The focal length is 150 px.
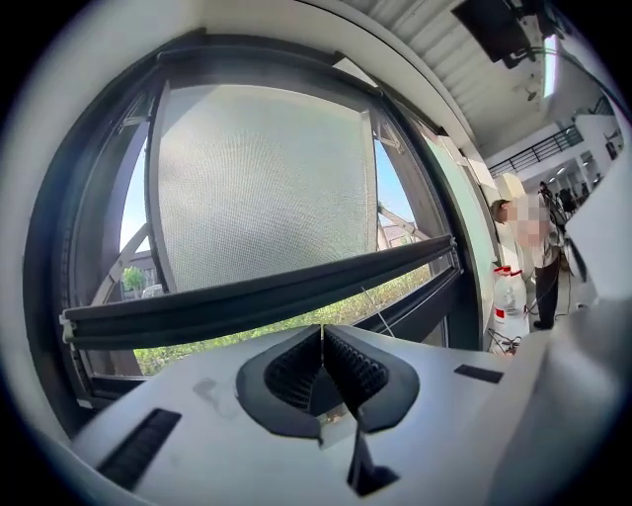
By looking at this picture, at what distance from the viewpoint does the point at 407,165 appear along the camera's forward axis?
0.455 m

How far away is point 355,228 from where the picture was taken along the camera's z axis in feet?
2.076

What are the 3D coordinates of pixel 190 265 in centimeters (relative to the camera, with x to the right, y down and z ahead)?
(-38.7, 4.1, 36.5)

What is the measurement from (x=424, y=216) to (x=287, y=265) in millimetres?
511

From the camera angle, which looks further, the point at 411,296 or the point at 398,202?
the point at 398,202

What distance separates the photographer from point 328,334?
0.094 m

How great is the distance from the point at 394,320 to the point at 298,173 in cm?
50.2

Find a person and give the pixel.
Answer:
(531,225)

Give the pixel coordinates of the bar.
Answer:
[258,295]

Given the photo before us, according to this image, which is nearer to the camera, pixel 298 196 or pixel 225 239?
pixel 225 239

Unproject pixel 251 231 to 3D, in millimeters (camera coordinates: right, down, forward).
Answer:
(-212, -62, 441)

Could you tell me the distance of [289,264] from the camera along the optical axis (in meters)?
0.518

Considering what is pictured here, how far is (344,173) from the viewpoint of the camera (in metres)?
0.559

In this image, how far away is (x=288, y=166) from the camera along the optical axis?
457 millimetres

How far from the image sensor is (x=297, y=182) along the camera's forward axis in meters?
0.483

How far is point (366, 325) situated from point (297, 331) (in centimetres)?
13.5

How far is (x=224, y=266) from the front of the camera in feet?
1.368

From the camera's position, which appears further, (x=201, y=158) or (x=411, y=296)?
(x=201, y=158)

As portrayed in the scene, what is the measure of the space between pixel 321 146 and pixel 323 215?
0.880 ft
